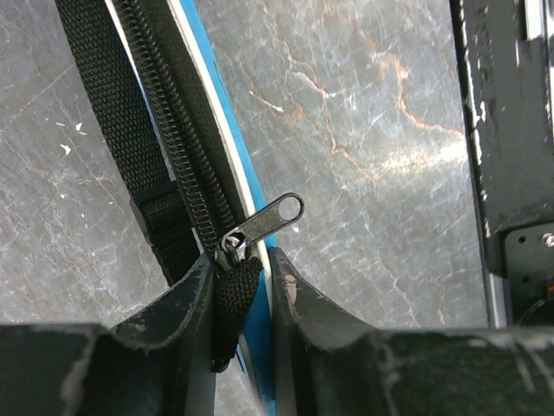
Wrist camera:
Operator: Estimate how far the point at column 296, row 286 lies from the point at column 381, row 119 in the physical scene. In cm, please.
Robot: About 26.2 cm, straight-line.
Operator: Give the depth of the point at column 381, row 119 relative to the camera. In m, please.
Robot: The camera is 0.329 m from the point at column 381, row 119.
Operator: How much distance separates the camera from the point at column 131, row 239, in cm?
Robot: 35.8 cm from the camera.
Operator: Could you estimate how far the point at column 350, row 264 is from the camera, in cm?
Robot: Estimated at 36.4 cm.
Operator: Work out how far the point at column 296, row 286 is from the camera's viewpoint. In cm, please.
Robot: Roughly 10.1 cm from the viewpoint.
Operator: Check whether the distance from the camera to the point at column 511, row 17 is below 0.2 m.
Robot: no
